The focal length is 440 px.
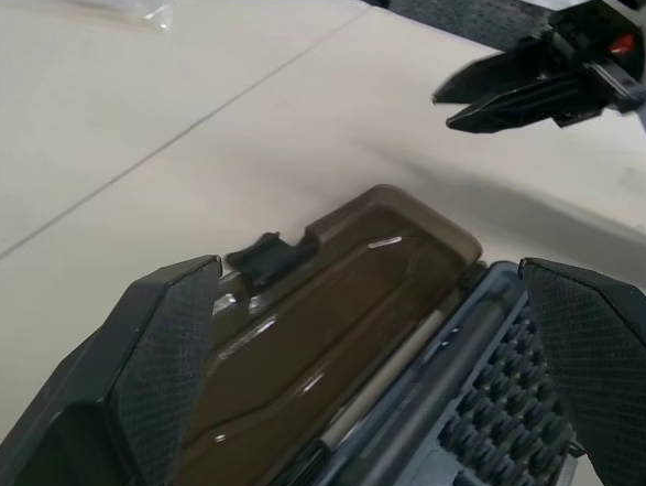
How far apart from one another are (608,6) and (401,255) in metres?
0.171

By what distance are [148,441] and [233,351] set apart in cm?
12.7

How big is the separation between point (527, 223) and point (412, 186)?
8.9cm

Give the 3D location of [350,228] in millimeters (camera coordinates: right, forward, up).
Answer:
(16, 255, 8)

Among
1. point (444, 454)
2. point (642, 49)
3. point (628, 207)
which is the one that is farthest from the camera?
point (628, 207)

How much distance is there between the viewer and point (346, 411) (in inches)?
7.05

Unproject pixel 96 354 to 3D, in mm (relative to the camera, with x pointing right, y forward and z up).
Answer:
(-32, 62, -16)

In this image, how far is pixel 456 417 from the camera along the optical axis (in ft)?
0.575

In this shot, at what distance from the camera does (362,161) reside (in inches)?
12.72

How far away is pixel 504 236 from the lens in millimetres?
293

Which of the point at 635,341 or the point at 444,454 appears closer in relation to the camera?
the point at 635,341

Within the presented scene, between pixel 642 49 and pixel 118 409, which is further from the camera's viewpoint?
pixel 642 49

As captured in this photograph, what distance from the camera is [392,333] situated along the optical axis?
21.1 cm

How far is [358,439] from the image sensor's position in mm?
162

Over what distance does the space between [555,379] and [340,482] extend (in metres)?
0.092

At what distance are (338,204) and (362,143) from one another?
3.38 inches

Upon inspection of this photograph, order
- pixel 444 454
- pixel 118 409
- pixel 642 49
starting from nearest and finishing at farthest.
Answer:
pixel 118 409 → pixel 444 454 → pixel 642 49

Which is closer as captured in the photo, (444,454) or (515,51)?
(444,454)

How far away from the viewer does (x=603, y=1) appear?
225mm

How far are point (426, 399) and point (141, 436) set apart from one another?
5.31 inches

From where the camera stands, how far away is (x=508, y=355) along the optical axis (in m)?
0.203

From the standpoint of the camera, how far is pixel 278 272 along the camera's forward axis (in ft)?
0.740

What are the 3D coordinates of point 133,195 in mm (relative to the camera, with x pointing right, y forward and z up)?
(-108, 250, 27)
